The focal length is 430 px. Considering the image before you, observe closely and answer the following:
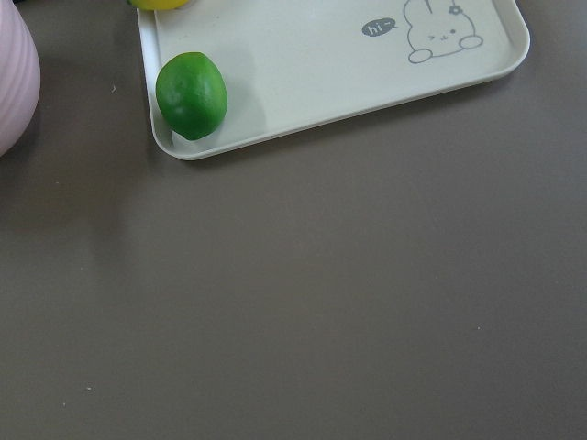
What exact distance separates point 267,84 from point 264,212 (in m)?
0.11

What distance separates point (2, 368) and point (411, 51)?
1.360ft

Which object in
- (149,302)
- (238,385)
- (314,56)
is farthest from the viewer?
(314,56)

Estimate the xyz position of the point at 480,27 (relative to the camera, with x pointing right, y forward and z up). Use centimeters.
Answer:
(15.2, 34.6, 15.9)

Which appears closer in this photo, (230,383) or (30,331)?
(230,383)

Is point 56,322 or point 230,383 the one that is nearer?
point 230,383

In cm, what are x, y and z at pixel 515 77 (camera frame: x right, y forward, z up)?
(17.3, 33.2, 11.3)

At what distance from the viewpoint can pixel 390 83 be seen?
344 mm

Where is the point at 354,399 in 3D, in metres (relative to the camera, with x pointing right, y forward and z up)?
(0.041, 0.290, -0.120)

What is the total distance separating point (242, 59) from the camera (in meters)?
0.37

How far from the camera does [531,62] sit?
33.3 cm

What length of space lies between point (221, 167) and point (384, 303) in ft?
0.55

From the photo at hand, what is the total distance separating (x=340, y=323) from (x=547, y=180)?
0.596 feet

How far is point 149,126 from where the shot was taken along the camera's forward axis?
1.221ft

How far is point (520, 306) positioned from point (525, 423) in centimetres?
7.4

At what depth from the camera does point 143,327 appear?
1.068 feet

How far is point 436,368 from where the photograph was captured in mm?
287

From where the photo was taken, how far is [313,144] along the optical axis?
344 millimetres

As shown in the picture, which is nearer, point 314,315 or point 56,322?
point 314,315

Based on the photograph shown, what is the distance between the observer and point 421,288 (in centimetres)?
30.2

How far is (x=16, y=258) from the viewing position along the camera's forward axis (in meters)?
0.36

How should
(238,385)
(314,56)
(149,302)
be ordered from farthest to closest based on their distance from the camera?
(314,56), (149,302), (238,385)

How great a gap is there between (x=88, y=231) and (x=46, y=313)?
0.236ft
